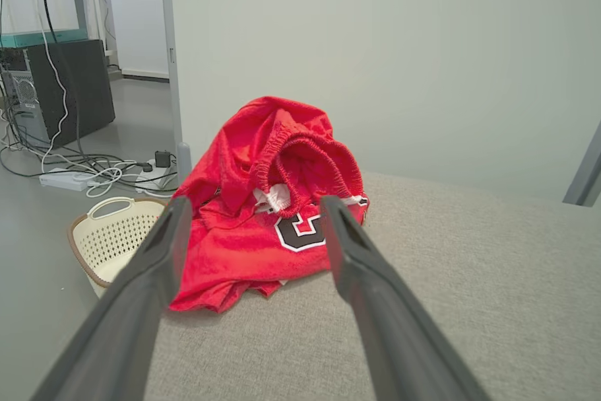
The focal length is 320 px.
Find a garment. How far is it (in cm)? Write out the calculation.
Position in the image: (276, 164)
Opposite edges: (267, 296), (276, 98)
Apparent span = √((276 - 267)² + (296 - 98)²) = 198 px
Actual span ≈ 20.0 cm
Depth = focal length × actual span / apparent span = 320 × 20.0 / 198 = 32.3 cm
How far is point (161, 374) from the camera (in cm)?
22.7
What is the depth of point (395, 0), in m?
0.65
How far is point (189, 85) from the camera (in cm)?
88.4
